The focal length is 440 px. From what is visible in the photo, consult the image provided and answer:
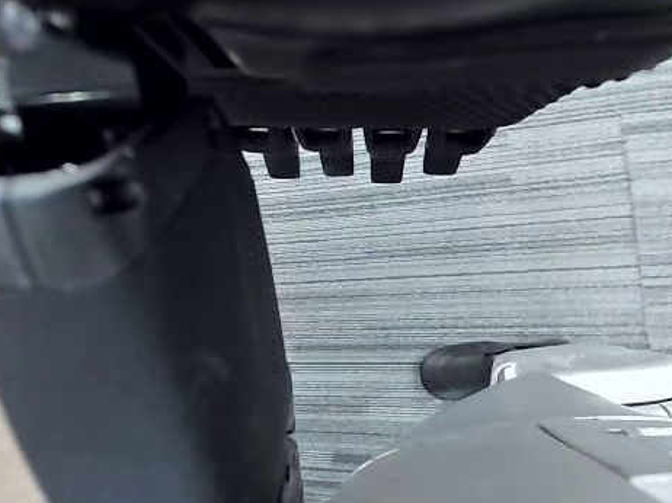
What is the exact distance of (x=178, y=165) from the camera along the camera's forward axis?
4.8 cm

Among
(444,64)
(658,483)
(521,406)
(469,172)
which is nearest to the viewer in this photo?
(444,64)

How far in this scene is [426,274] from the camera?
607 millimetres

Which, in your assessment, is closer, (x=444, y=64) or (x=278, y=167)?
(x=444, y=64)

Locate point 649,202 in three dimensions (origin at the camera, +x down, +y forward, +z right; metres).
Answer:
(-0.061, 0.537, 0.391)

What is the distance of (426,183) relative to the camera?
63.1 centimetres

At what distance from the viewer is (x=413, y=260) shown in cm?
61.7

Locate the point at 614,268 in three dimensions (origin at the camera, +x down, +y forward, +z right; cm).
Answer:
(2.0, 53.5, 34.5)

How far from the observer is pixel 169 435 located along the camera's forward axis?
0.171ft

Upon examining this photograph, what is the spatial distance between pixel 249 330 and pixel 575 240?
1.936ft

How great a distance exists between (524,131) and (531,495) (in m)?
0.597

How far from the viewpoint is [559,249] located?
1.835ft

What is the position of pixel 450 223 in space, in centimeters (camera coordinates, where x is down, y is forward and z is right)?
(-4.0, 61.0, 16.0)

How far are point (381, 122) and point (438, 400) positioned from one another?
558mm

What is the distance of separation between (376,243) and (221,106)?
579mm

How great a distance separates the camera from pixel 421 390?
58.2 centimetres

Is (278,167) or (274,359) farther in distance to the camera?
(278,167)

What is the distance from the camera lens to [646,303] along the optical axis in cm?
51.7

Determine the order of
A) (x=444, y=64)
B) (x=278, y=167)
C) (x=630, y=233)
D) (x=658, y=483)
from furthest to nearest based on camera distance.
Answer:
(x=630, y=233)
(x=278, y=167)
(x=658, y=483)
(x=444, y=64)

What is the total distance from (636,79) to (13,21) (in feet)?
2.322

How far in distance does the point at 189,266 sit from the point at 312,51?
0.092 feet

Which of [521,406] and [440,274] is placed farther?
[440,274]

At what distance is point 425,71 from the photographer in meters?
0.054
